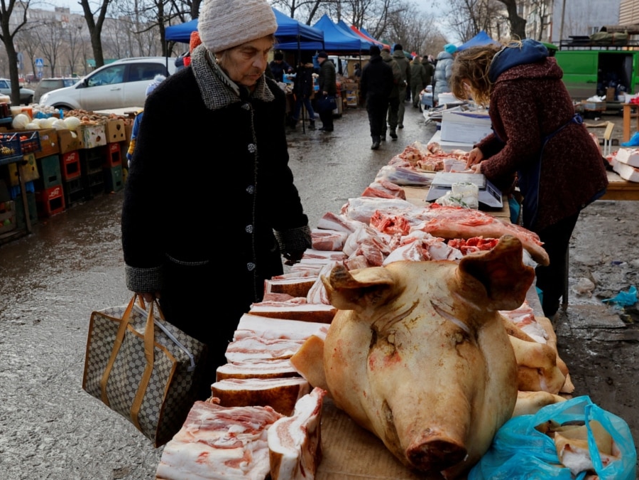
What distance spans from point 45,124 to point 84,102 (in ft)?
26.0

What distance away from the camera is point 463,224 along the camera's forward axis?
295 centimetres

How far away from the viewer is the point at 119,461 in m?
3.34

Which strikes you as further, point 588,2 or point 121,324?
point 588,2

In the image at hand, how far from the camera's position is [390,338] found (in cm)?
148

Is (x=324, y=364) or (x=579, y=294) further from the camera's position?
(x=579, y=294)

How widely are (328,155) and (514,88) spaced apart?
987 centimetres

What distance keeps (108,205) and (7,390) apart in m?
5.70

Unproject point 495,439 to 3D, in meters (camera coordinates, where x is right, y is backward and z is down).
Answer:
(0.40, -1.43, 0.46)

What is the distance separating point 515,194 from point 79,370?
11.1 feet

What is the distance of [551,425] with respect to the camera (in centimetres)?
148

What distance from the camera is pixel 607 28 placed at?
25467 millimetres

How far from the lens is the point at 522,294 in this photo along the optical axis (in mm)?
1473

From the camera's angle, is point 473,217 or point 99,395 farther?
point 473,217

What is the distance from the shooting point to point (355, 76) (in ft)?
104

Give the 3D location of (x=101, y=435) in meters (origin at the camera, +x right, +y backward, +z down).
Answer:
(-1.21, -3.59, 1.09)

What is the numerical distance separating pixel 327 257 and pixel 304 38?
15604mm

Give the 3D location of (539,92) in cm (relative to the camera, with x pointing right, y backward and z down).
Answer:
(128, -359, -86)

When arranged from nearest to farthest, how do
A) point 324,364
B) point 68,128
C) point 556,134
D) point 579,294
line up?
point 324,364 < point 556,134 < point 579,294 < point 68,128

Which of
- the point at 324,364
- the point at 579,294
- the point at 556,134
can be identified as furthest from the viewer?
the point at 579,294

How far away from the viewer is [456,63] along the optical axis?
4275 millimetres

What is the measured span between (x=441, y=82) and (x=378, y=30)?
48.3 metres

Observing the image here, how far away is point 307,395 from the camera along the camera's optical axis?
161cm
